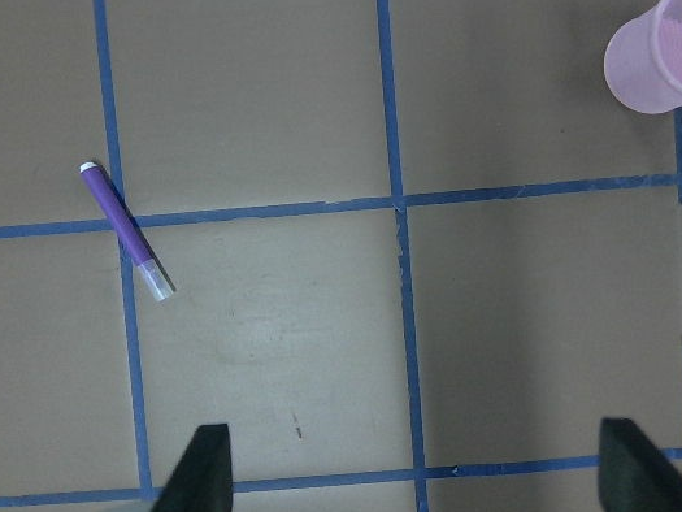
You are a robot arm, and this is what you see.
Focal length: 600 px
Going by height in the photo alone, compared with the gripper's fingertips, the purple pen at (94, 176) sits higher.
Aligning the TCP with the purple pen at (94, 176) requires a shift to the left.
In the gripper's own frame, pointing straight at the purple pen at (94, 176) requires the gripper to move up.
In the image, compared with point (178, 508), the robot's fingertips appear higher.
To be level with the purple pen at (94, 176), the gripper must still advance 365 millimetres.
